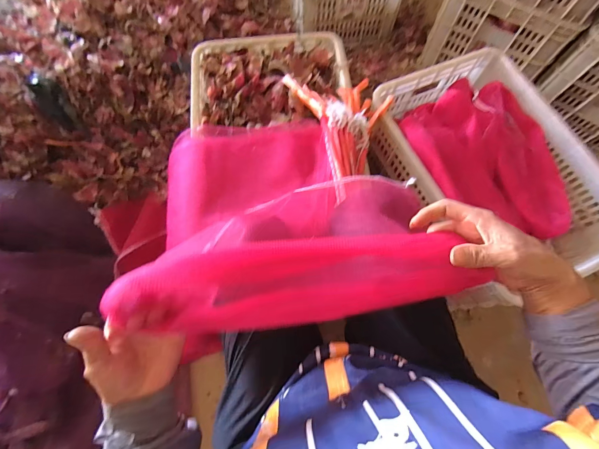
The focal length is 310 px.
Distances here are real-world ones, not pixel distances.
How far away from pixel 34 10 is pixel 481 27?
52.70 inches

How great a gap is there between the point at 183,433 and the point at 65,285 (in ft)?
1.839

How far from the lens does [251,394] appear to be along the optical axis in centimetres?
41.2

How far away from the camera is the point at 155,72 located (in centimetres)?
83.8

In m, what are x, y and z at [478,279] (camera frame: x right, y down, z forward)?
(0.198, 0.061, 0.339)

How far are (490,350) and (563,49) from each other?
0.831 m

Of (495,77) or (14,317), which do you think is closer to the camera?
(14,317)

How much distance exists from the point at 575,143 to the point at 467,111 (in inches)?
9.29

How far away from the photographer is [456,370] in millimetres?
433

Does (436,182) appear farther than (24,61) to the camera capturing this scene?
No

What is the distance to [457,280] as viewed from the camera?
1.112 feet

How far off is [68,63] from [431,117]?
0.874 metres

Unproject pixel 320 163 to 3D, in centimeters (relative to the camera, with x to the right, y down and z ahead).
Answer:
(4.3, -12.3, 61.4)

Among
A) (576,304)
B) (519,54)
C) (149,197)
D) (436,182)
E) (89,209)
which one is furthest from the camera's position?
(519,54)

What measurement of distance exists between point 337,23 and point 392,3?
0.596 ft

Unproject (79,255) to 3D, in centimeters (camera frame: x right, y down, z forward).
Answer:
(-52.7, 7.5, 73.1)

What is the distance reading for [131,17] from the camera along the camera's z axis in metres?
0.853

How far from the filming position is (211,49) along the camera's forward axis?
755 mm

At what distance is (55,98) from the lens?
2.365ft

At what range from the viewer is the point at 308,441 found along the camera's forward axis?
0.883ft

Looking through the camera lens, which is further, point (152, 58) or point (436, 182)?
point (152, 58)

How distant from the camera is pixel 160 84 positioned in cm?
84.2

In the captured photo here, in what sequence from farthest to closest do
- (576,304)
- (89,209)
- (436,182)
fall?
(89,209) > (436,182) > (576,304)
